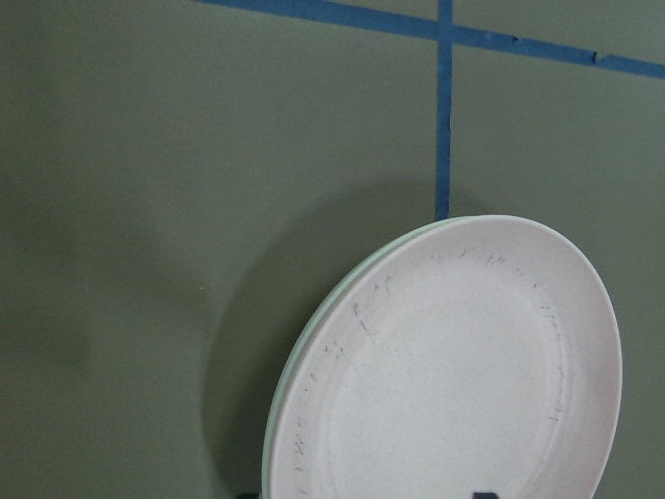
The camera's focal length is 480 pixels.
The point at (443, 309) sits 252 mm from the camera.
The camera is separated from the point at (644, 182) by 350 mm.
The camera sees the point at (405, 460) at a depth of 251 mm.
How much farther the point at (304, 447) is than the point at (76, 139) from the camera: 30 mm.
